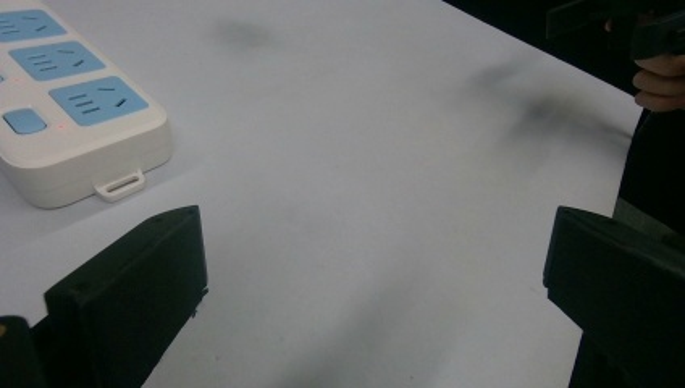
(1) How far off is the strip at (71, 113) from whoever took this picture? Roughly is fine. Spell it out.
Solution: one hundred seventy millimetres
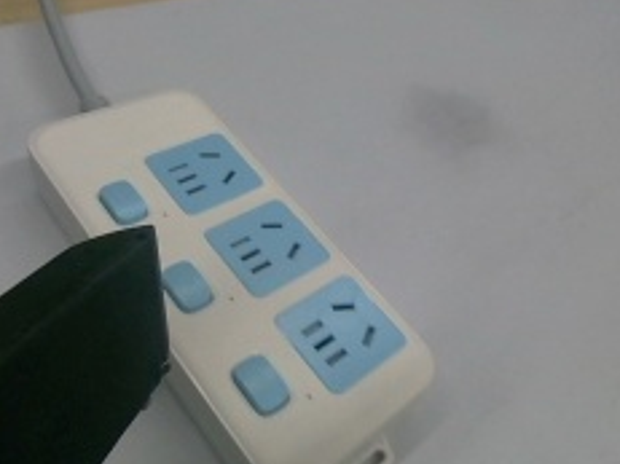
(2) How far off is the switches at (183, 285) from whoever took this picture? Roughly is fine. Spell it out.
Solution: two hundred two millimetres
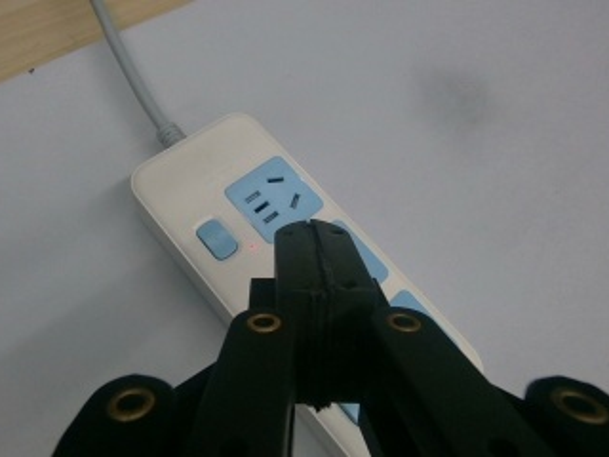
(3) How far off is the spot at pixel (166, 280) from whoever took this picture? Roughly is fine. Spell it out.
Solution: one hundred ninety millimetres
